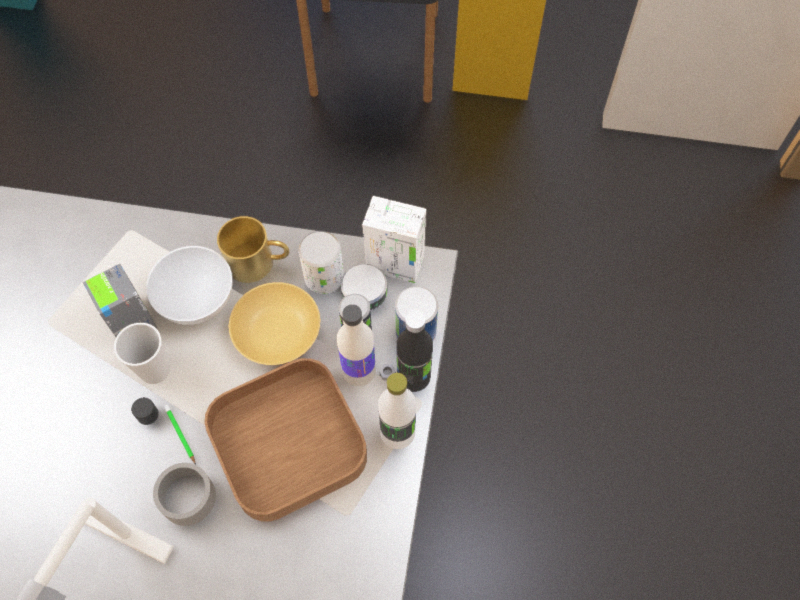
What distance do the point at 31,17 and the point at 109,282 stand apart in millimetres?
2040

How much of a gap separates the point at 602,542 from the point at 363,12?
1954 millimetres

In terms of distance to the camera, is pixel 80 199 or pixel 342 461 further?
pixel 80 199

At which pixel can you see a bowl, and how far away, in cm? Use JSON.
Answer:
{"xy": [189, 285], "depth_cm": 162.9}

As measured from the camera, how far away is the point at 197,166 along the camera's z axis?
279.5 centimetres

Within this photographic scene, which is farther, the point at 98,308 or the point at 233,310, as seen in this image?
the point at 233,310

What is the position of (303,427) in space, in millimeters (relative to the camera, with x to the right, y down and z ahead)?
(-166, 219, 1503)

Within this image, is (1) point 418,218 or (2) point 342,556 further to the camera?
(1) point 418,218

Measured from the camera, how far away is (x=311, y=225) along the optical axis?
8.834ft

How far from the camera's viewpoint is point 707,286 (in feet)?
8.496

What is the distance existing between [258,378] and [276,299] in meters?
0.173

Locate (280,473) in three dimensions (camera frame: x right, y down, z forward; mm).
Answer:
(-200, 291, 1467)

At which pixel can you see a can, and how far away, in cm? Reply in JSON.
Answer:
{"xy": [321, 262], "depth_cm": 153.0}

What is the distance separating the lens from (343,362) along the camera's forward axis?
1.469m

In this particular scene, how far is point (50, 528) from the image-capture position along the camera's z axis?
143.2 centimetres

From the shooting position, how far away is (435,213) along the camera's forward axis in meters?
2.710

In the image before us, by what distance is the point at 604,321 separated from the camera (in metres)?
2.539

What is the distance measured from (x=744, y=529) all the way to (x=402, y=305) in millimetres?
1315

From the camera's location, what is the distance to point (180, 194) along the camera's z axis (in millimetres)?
2747
